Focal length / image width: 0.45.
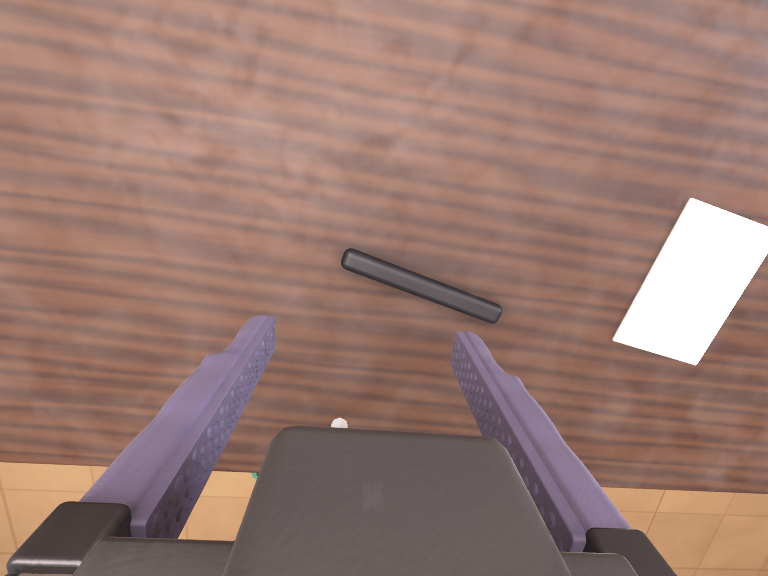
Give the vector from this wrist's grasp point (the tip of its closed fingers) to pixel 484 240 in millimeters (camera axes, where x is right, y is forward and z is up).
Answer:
(89, 124, 62)

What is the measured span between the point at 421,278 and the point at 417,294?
0.01 metres

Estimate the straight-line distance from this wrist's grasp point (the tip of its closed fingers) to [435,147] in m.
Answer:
0.17

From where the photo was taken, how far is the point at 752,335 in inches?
13.07

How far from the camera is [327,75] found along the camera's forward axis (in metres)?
0.25

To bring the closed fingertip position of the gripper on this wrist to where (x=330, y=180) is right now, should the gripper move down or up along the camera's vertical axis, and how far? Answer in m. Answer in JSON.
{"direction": "up", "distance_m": 0.104}

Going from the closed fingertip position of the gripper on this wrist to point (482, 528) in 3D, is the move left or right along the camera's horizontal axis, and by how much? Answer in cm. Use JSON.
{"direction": "right", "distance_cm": 1.8}

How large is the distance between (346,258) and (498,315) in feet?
0.43

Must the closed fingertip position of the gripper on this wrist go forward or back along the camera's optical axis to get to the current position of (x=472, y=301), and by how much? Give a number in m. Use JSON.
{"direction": "forward", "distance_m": 0.127}

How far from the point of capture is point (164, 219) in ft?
0.90

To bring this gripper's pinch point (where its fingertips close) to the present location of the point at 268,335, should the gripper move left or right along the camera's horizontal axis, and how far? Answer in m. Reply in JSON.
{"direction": "left", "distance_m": 0.039}

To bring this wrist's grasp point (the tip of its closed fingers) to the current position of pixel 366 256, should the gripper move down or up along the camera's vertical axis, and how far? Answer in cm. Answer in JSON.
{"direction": "up", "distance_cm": 4.8}

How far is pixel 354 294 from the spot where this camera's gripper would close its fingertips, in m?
0.14

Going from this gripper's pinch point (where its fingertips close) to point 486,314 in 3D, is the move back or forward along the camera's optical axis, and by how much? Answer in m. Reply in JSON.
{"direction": "forward", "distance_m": 0.131}

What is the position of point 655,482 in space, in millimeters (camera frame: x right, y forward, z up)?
(283, 380, -203)

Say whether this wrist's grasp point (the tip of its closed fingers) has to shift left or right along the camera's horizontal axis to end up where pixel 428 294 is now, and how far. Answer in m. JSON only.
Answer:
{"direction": "right", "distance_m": 0.044}

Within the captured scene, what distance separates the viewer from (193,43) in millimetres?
240

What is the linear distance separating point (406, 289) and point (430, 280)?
0.80 inches

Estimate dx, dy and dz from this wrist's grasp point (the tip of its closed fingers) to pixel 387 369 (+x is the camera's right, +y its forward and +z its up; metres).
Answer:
(0.011, 0.155, -0.048)

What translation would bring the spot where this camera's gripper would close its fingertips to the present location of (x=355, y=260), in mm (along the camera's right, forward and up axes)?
(-13, 111, 45)
